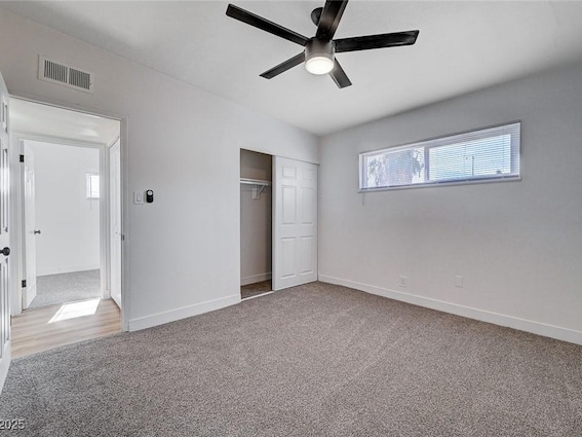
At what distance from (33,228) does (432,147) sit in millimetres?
5618

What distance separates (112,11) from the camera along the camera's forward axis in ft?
6.93

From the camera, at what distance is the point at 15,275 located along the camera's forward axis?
136 inches

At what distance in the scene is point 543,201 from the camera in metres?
2.76

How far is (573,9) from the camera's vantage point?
1.94 metres

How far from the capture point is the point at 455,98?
132 inches

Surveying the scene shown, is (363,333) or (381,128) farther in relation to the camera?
(381,128)

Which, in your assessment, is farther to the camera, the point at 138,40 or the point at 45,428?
the point at 138,40

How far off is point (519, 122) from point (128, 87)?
4.08m

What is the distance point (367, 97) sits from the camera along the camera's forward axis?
3.39m

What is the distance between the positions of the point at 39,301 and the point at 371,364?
14.5 ft

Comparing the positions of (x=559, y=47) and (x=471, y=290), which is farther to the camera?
(x=471, y=290)

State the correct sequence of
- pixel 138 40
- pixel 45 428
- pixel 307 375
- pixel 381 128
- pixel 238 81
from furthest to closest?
pixel 381 128, pixel 238 81, pixel 138 40, pixel 307 375, pixel 45 428

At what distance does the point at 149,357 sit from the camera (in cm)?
234

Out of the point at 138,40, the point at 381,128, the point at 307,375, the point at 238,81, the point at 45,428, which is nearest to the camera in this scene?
the point at 45,428

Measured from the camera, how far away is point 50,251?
5.66 metres

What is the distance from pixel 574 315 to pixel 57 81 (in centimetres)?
518

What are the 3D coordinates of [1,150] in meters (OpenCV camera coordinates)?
(-2.01, -0.47, 1.96)

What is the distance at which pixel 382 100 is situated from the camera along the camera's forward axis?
3.47m

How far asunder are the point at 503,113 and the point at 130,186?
4052 mm

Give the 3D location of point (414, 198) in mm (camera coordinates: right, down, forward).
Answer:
(1697, -269, 3769)

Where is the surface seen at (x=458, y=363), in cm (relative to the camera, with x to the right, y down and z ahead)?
(137, 118, 223)

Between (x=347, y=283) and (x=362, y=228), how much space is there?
0.96 meters
